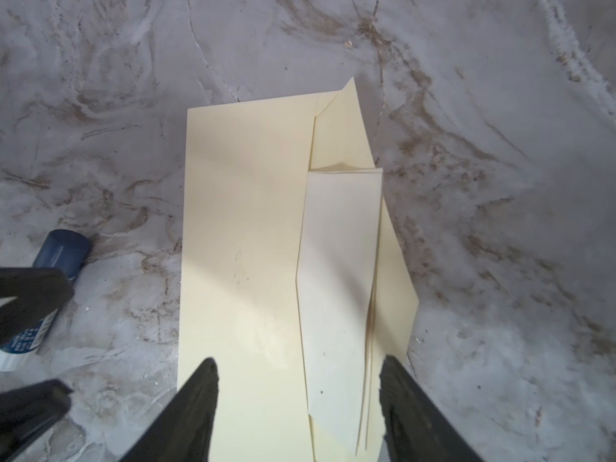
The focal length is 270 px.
> What about the blue-and-white glue stick at (65, 249), within 9.7 cm of the jaw tips?
Options: Yes | No
No
